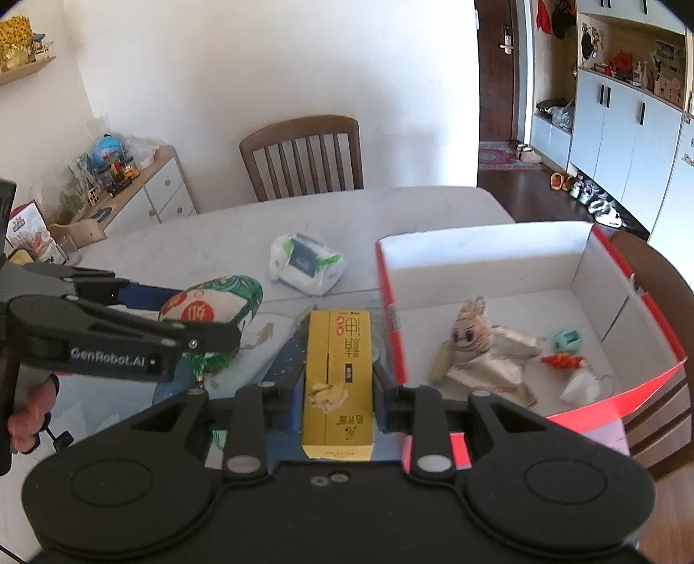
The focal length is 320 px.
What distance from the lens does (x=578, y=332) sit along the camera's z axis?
12.63 inches

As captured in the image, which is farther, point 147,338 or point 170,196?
point 170,196

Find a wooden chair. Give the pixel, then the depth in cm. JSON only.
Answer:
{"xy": [303, 156], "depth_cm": 117.7}

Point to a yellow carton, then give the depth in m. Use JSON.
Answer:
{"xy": [338, 368], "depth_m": 0.129}

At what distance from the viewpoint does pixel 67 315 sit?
0.101m

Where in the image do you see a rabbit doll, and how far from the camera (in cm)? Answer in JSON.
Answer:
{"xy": [473, 338], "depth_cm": 28.4}

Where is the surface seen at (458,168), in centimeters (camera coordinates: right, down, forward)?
(51.6, -55.7, 127.7)

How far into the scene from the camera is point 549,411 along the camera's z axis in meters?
0.262

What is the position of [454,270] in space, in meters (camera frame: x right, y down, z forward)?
(0.131, -0.029, 0.354)

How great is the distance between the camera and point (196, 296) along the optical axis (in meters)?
0.187

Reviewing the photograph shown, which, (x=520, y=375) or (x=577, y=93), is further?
(x=577, y=93)

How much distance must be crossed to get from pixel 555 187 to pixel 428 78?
164.0 cm

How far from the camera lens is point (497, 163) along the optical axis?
2.321 metres

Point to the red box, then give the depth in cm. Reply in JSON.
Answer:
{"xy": [490, 247], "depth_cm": 33.4}

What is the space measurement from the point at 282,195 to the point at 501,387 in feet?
3.883

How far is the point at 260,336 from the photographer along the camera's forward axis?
40.1cm

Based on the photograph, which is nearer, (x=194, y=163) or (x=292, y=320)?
(x=292, y=320)

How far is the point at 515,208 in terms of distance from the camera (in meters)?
1.869

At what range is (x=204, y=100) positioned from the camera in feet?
3.351

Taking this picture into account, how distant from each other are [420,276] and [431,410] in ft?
0.950

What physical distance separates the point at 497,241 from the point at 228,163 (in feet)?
3.992
